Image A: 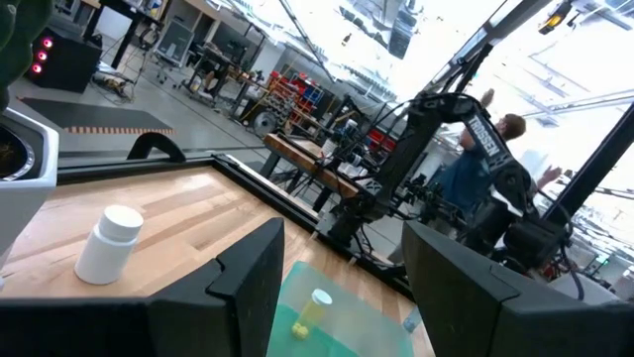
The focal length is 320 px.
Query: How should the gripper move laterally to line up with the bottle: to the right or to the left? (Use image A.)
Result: left
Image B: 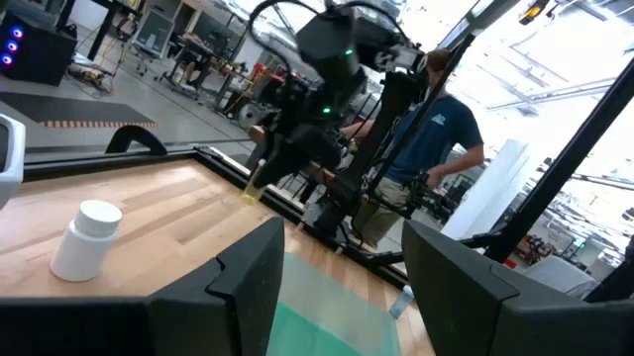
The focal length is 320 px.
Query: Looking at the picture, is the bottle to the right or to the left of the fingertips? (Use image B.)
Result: left
